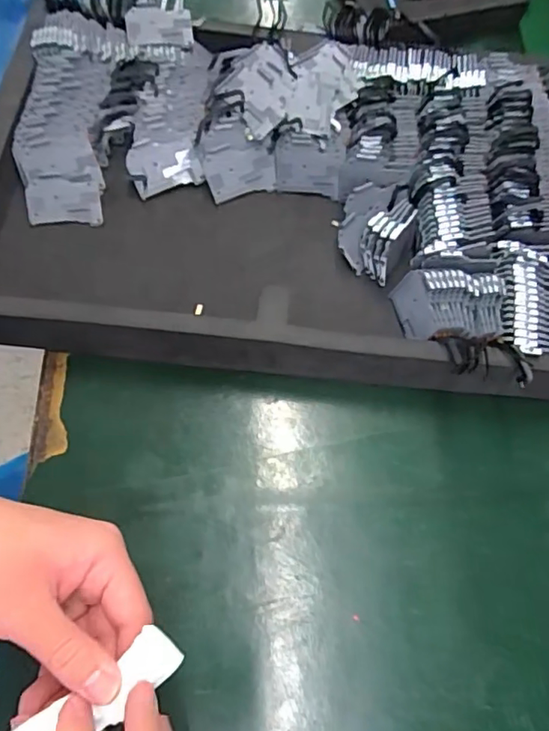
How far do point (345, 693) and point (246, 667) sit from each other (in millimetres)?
57

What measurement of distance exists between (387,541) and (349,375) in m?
0.112

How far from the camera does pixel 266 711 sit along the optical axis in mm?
269

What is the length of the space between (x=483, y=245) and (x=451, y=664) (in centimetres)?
26.4

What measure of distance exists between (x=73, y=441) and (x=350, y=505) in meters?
0.180

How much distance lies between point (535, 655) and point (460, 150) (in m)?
0.338

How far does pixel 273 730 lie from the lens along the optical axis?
0.868ft

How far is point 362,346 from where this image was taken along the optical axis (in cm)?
34.1

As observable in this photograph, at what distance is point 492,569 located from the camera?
12.22 inches

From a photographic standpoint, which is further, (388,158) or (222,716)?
(388,158)

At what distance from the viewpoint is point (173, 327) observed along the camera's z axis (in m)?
0.344

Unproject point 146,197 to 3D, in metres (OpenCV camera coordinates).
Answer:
(-0.092, -0.116, 0.424)

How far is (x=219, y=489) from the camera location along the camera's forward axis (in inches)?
13.07

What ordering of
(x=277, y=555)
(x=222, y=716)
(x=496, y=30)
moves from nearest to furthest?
(x=222, y=716), (x=277, y=555), (x=496, y=30)

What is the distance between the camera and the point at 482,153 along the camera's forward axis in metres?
0.419

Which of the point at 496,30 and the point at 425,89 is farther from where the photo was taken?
the point at 496,30

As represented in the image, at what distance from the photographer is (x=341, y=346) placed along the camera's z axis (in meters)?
0.340

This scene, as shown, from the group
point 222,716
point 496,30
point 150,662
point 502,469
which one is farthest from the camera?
point 496,30

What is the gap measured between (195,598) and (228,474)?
3.06 inches

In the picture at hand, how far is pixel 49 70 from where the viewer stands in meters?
0.444

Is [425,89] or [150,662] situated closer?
[150,662]

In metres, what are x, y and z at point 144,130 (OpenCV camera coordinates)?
(-0.091, -0.162, 0.424)

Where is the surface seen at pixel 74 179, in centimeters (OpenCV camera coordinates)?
(-14.0, -12.7, 41.8)
